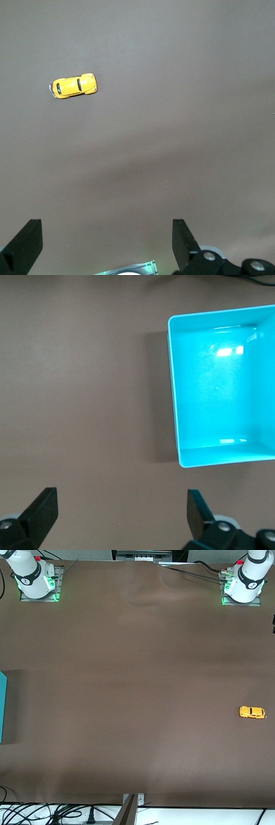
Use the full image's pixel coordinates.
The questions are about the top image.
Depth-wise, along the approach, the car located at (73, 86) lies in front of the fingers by 37.5 centimetres.
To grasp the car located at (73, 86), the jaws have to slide left.
